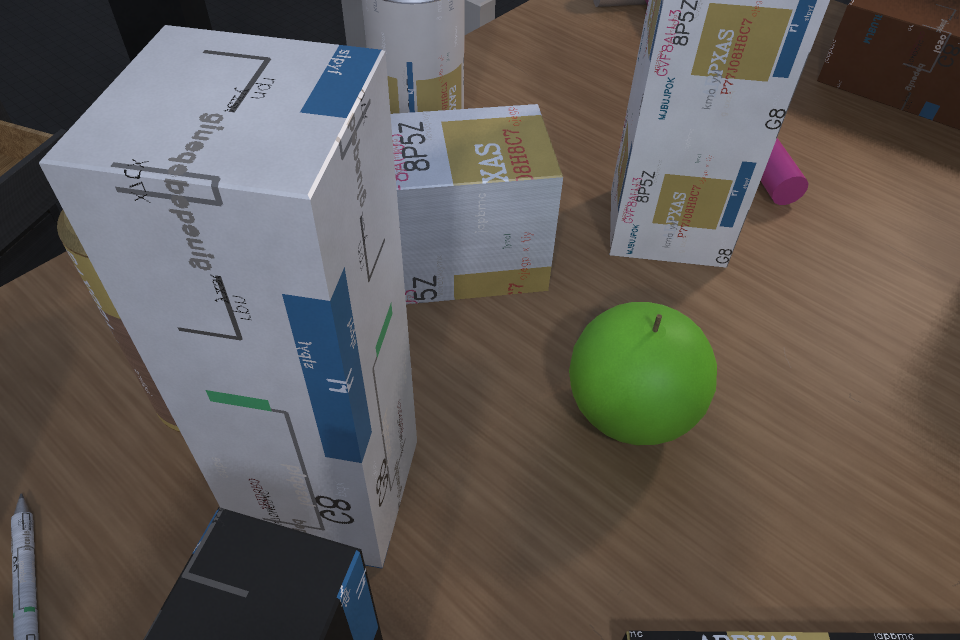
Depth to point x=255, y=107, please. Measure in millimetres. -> 198
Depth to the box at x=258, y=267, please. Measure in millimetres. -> 197
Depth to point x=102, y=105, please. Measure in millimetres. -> 197
